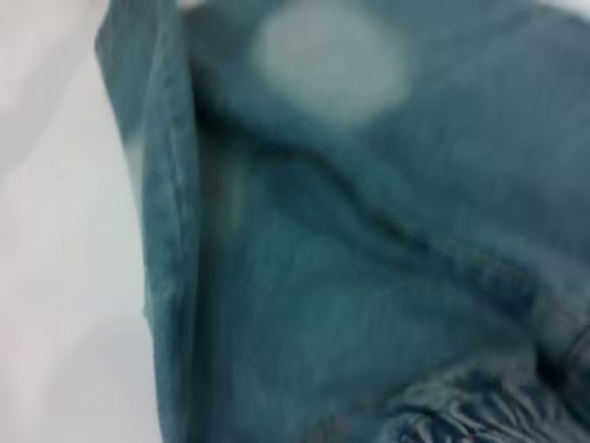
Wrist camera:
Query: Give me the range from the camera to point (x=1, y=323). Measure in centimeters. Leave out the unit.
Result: 37.6
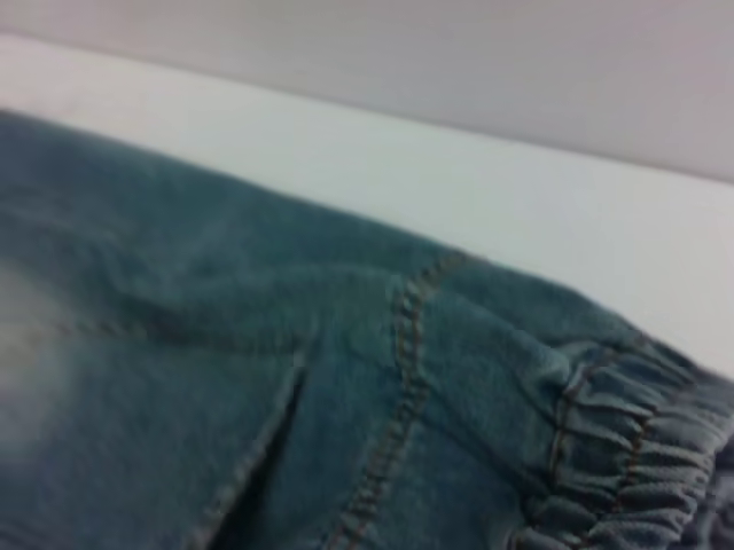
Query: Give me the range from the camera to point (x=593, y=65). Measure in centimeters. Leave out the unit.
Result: 31.4
